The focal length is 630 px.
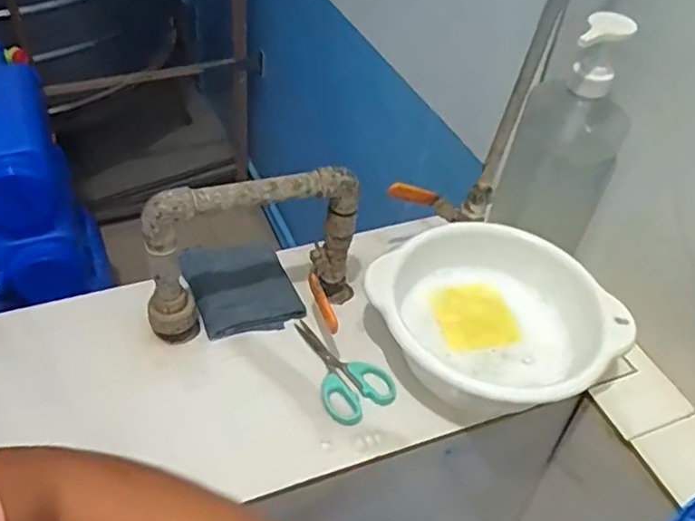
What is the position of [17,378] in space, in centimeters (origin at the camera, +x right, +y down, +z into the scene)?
(-36.1, 12.9, 66.8)

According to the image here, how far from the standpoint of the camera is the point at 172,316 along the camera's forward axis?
589 mm

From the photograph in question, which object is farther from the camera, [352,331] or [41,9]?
[41,9]

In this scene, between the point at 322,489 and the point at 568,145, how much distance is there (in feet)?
1.288

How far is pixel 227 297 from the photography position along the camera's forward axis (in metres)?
0.634

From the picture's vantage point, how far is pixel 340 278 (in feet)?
2.130

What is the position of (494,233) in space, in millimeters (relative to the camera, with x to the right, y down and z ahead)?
(151, -28, 660)

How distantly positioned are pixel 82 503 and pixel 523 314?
44.2cm

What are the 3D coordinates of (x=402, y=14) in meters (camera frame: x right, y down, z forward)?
(0.138, -0.620, 1.590)

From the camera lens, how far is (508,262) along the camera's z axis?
0.653 meters

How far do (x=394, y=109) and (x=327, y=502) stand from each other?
4.578ft

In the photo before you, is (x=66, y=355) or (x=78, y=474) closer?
(x=78, y=474)

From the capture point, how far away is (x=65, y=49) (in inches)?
62.21

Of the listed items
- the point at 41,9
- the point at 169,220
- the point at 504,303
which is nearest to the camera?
the point at 169,220

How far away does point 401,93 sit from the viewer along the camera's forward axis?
1.749m

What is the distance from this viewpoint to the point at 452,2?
1.565m

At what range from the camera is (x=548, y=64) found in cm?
70.6

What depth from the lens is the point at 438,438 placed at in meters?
0.571

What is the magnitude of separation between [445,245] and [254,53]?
4.211 ft

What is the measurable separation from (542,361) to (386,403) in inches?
5.98

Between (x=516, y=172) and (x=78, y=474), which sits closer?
(x=78, y=474)

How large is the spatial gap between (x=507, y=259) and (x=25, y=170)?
79.4 cm

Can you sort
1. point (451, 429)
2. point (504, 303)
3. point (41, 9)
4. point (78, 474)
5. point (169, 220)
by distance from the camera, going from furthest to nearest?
point (41, 9), point (504, 303), point (451, 429), point (169, 220), point (78, 474)
